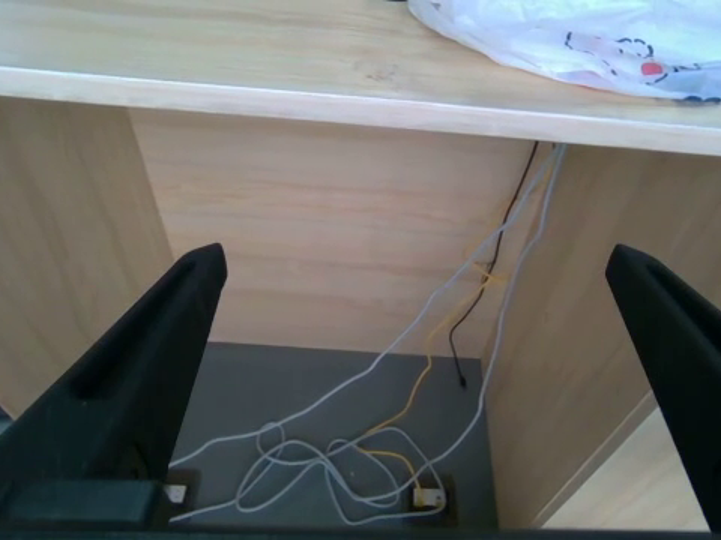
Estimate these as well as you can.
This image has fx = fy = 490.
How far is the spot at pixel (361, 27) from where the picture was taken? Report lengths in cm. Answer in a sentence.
The range from the camera to the spot at pixel (361, 27) is 38.6 cm.
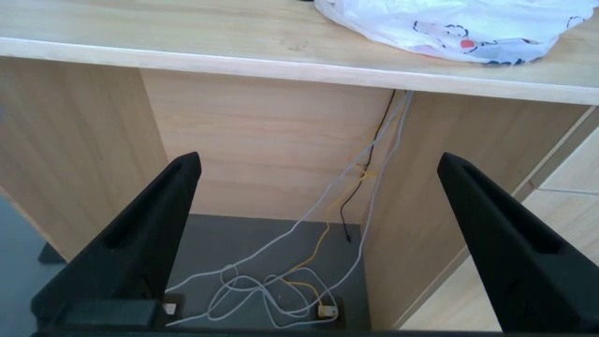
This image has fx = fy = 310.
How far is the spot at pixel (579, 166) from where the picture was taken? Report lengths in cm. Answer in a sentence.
The range from the camera to the spot at pixel (579, 166) is 38.7 cm.
